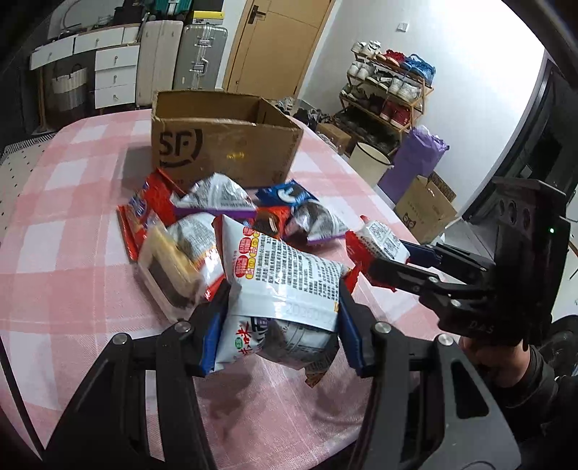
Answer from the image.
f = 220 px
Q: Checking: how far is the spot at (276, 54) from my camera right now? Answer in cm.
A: The depth is 235.2 cm.
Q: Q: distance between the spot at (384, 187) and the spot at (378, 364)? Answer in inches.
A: roughly 83.1 in
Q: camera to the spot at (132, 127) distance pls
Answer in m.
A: Estimated at 0.421 m.
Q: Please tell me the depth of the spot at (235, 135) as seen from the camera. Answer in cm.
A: About 30.8 cm.
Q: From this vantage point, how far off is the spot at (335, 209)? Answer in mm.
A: The spot at (335, 209) sits about 424 mm away.
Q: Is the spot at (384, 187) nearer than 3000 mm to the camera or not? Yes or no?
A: Yes.
